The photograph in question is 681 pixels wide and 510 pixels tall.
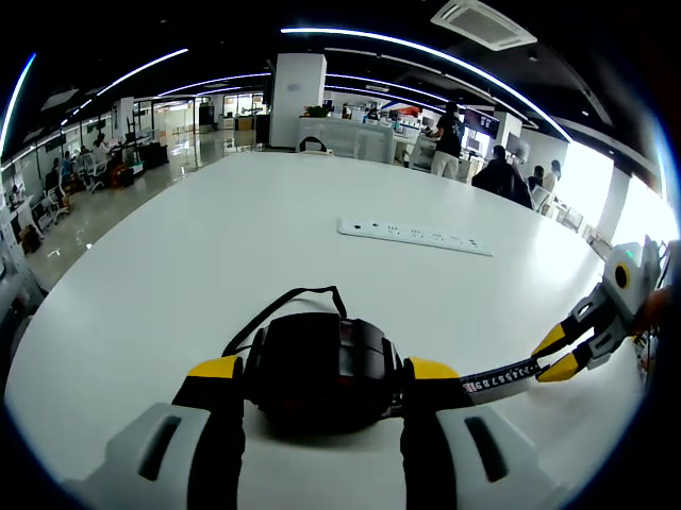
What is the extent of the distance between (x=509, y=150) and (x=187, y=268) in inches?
183.13

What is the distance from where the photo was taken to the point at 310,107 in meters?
2.984

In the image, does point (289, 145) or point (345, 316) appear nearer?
point (345, 316)

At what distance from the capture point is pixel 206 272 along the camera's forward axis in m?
0.234

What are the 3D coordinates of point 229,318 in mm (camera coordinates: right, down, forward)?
(-97, 57, 190)

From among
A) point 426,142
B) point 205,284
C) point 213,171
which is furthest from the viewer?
point 426,142

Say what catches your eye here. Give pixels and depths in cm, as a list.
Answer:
- case (320, 367): 8.2 cm

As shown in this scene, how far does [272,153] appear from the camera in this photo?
815 mm

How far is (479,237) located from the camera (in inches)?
15.80

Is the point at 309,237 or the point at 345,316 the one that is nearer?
the point at 345,316

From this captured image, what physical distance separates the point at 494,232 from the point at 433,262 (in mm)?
296

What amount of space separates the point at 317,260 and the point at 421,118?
6.467 meters

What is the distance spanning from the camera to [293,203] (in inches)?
16.07

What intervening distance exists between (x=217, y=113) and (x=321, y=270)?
673.5 cm

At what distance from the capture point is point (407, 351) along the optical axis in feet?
0.598

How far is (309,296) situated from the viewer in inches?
8.88

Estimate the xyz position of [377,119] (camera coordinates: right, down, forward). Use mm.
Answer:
(1113, -3437, 4782)

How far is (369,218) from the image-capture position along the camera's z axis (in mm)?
392
